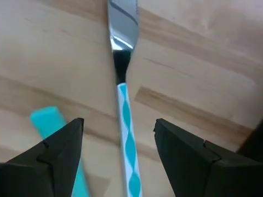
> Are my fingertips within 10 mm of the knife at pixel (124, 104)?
no
